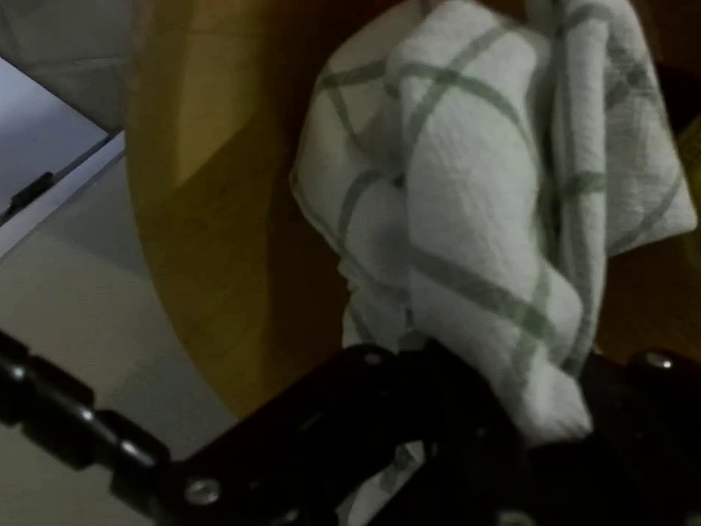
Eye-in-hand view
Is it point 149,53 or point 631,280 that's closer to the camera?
Point 149,53, it seems.

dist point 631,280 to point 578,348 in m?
Best guess: 0.198 m.

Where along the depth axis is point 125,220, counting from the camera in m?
0.649 m or so.

